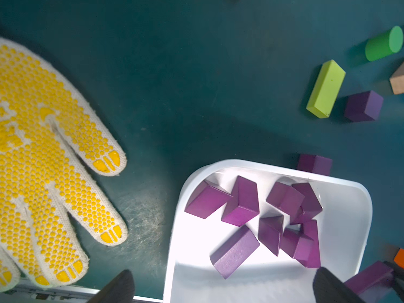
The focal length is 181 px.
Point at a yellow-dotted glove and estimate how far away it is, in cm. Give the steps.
Pixel: (23, 152)
Endpoints: (47, 62), (47, 288)
Apparent size = 288 - 62 = 226 px
Physical size ~ 18.3 cm
Distance from the camera = focal length * physical size / apparent size = 181 * 18.3 / 226 = 14.7 cm
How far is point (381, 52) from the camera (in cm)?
25.0
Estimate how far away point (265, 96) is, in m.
0.221
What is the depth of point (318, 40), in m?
0.234
